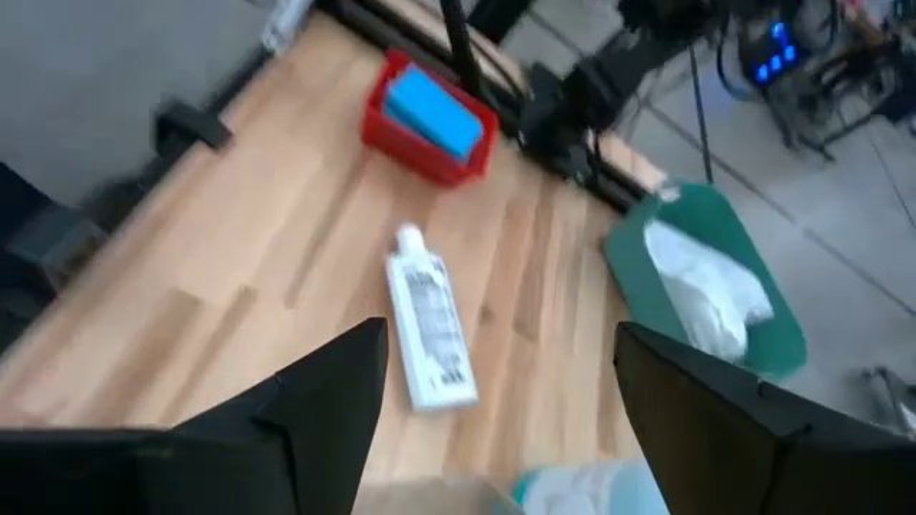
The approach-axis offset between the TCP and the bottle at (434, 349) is 27.1 cm.
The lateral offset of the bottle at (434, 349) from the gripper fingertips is 3.3 cm left.
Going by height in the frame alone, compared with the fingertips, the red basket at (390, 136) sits higher.
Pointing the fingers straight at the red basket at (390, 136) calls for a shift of 8.6 cm left and 0.4 cm up.
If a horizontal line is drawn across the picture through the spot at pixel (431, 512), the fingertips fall above it.
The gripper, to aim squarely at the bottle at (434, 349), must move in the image down.
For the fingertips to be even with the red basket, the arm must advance 43.0 cm.
